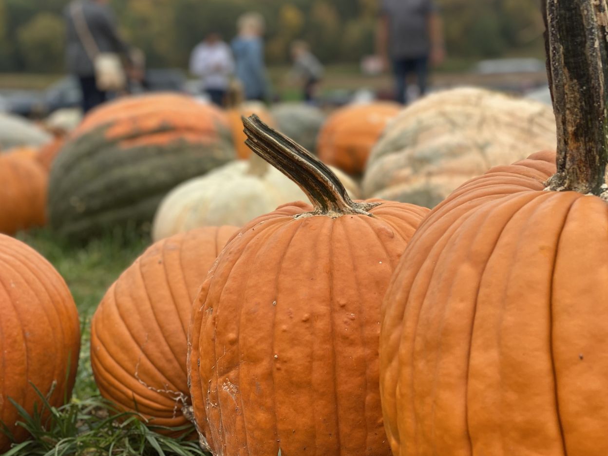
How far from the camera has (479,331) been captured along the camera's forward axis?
143cm

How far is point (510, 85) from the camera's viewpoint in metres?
26.1

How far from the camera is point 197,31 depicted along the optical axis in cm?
6859

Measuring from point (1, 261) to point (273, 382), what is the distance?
1.14 metres

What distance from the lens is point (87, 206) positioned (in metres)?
5.72

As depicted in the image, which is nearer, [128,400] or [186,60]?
[128,400]

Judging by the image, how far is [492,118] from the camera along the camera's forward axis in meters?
4.20

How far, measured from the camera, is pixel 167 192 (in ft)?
18.9

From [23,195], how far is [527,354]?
5973mm

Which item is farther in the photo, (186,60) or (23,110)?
(186,60)

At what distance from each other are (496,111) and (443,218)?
8.98 feet

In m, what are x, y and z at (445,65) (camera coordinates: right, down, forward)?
(11.92, -13.69, 70.21)

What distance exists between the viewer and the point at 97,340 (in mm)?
2645

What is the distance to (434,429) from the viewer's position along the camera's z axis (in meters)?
1.47

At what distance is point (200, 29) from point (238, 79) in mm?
56502

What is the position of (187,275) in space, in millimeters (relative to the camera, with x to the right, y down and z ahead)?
(-356, 145, 2581)

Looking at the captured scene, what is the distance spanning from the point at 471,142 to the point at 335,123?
9.63 ft

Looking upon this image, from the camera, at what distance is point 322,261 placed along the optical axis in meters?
1.90

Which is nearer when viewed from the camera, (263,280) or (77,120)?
(263,280)

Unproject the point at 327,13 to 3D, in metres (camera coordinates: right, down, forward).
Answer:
(2.09, -18.92, 73.71)

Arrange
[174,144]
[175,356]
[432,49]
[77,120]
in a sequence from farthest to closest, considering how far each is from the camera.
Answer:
[77,120] → [432,49] → [174,144] → [175,356]

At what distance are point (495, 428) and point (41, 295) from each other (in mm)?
1636

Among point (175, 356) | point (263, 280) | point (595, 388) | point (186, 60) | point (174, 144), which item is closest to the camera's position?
point (595, 388)
